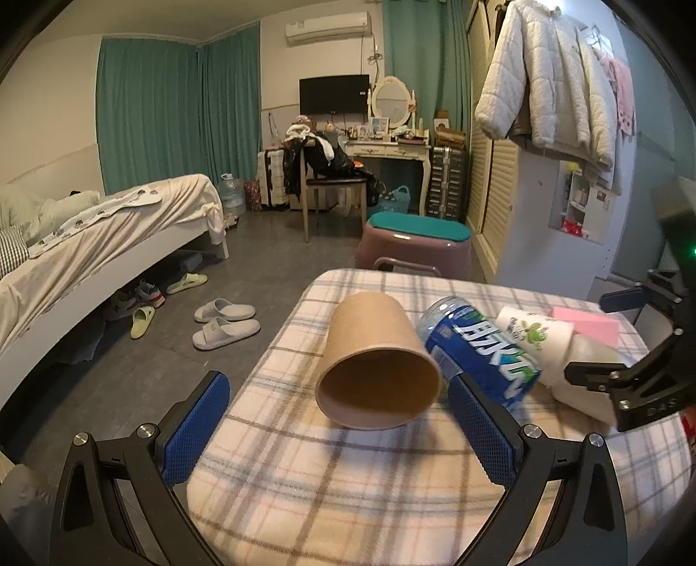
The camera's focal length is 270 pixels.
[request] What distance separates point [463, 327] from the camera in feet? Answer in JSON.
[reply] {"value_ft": 0.6}
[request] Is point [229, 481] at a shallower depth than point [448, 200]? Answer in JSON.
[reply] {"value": true}
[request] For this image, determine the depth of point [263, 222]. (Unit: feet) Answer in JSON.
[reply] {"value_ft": 7.8}
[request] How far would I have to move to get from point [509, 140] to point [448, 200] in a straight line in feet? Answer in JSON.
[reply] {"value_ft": 3.2}
